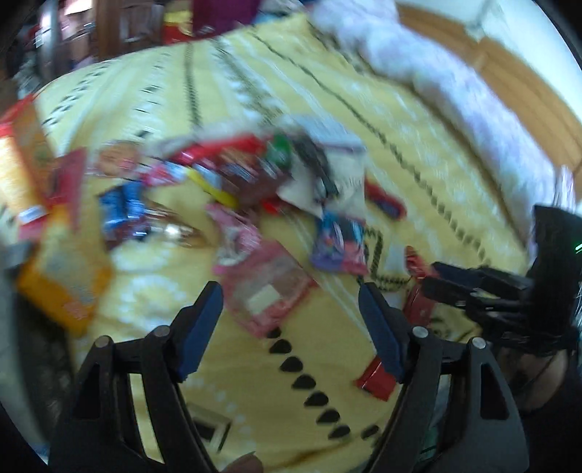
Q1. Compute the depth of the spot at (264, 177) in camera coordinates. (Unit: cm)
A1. The camera is 21.6 centimetres from the spot at (264, 177).

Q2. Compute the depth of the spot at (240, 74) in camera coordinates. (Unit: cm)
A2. The camera is 46.5 centimetres from the spot at (240, 74).

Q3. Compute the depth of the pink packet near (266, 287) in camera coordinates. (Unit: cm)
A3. The camera is 18.6 centimetres from the pink packet near (266, 287).

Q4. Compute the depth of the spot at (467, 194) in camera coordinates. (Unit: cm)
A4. The camera is 34.8 centimetres from the spot at (467, 194).

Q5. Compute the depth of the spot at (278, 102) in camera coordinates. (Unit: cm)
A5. The camera is 40.2 centimetres from the spot at (278, 102).

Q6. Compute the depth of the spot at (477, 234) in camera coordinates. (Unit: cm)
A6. The camera is 28.9 centimetres from the spot at (477, 234).

